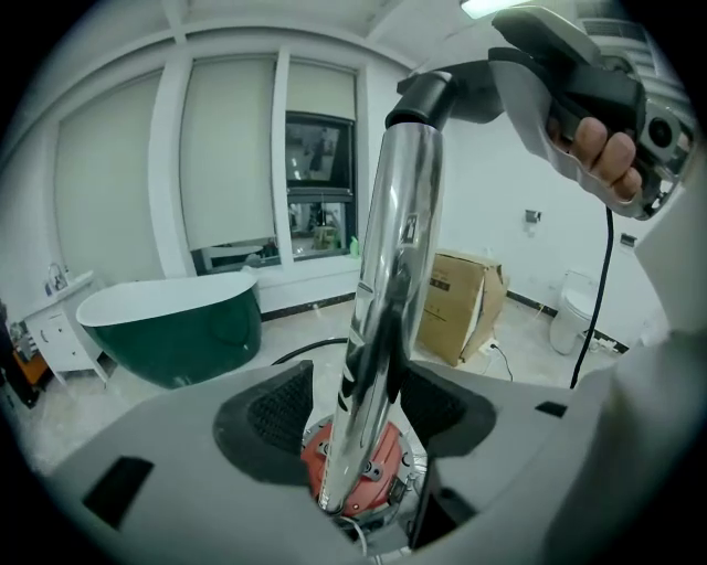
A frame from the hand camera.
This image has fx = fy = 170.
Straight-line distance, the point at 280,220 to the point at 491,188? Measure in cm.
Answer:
236.2 cm
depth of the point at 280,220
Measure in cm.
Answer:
123.8 cm
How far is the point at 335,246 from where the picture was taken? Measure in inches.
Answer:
71.9 in
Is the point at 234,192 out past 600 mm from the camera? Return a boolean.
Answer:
true
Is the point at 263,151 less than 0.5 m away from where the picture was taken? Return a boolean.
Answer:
false
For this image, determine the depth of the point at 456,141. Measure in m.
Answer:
1.692 m
